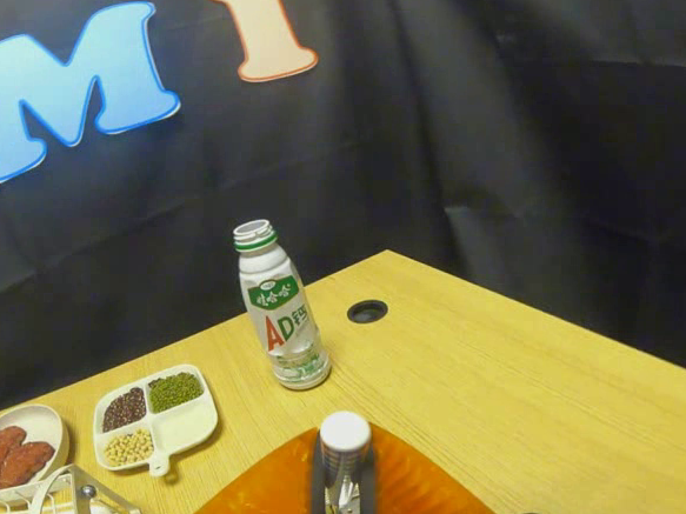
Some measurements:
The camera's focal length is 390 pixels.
(1) Need depth of the worktop from the camera.
Options: 47 mm | 87 mm | 161 mm | 297 mm
Solution: 297 mm
(2) Tell me the distance between the upright bottle at (282, 306) and the worktop at (524, 406).
Options: 69 mm | 128 mm | 237 mm
Solution: 237 mm
(3) Determine the physical width of the upright bottle.
Options: 54 mm | 29 mm
Solution: 54 mm
